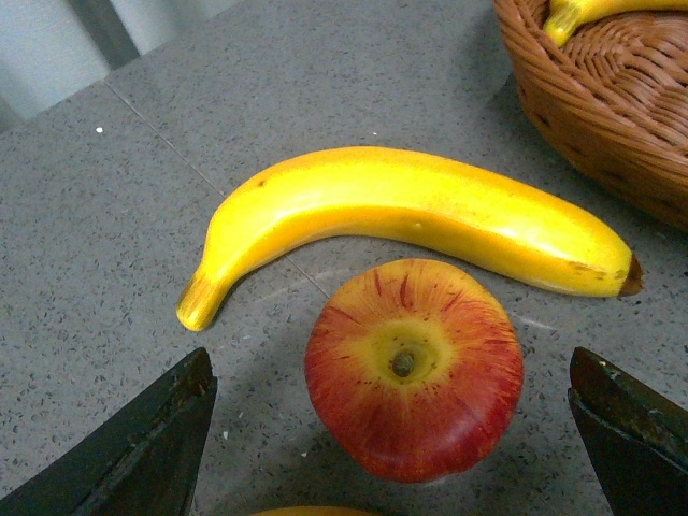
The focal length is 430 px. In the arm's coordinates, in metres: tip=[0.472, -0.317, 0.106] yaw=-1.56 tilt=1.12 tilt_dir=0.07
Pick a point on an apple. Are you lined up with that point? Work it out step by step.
Apple: at (414, 359)
Going straight down, the gripper lands at: (383, 385)
Gap right in the image ≈ 0.010 m
Gap up in the image ≈ 0.009 m
Image right, in the arm's axes = (cos(yaw), sin(yaw)) = (cos(-1.56), sin(-1.56)) = (0.011, -1.000)
Image up, in the arm's axes = (-sin(yaw), cos(yaw)) = (1.000, 0.011)
Move = gap right · image right + gap up · image up = 0.010 · (0.011, -1.000) + 0.009 · (1.000, 0.011) = (0.009, -0.010) m
New position = tip + move = (0.472, -0.317) + (0.009, -0.010) = (0.481, -0.327) m
Distance to move = √(0.009² + (-0.010)²) = 0.013 m
Lined up (within 0.02 m)? 0.013 < 0.02, so yes
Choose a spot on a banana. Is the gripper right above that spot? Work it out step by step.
Banana: at (449, 206)
Going straight down, the gripper lands at: (383, 385)
Gap right in the image ≈ 0.031 m
Gap up in the image ≈ 0.080 m
Image right, in the arm's axes = (cos(yaw), sin(yaw)) = (cos(-1.56), sin(-1.56)) = (0.011, -1.000)
Image up, in the arm's axes = (-sin(yaw), cos(yaw)) = (1.000, 0.011)
Move = gap right · image right + gap up · image up = 0.031 · (0.011, -1.000) + 0.080 · (1.000, 0.011) = (0.080, -0.030) m
New position = tip + move = (0.472, -0.317) + (0.080, -0.030) = (0.552, -0.347) m
Distance to move = √(0.080² + (-0.030)²) = 0.085 m
Lined up (within 0.02 m)? 0.085 ≥ 0.02, so no
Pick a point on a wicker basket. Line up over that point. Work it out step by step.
Wicker basket: at (605, 97)
Going straight down, the gripper lands at: (383, 385)
Gap right in the image ≈ 0.090 m
Gap up in the image ≈ 0.106 m
Image right, in the arm's axes = (cos(yaw), sin(yaw)) = (cos(-1.56), sin(-1.56)) = (0.011, -1.000)
Image up, in the arm's axes = (-sin(yaw), cos(yaw)) = (1.000, 0.011)
Move = gap right · image right + gap up · image up = 0.090 · (0.011, -1.000) + 0.106 · (1.000, 0.011) = (0.107, -0.089) m
New position = tip + move = (0.472, -0.317) + (0.107, -0.089) = (0.579, -0.406) m
Distance to move = √(0.107² + (-0.089)²) = 0.139 m
Already lined up (within 0.02 m)? 0.139 ≥ 0.02, so no
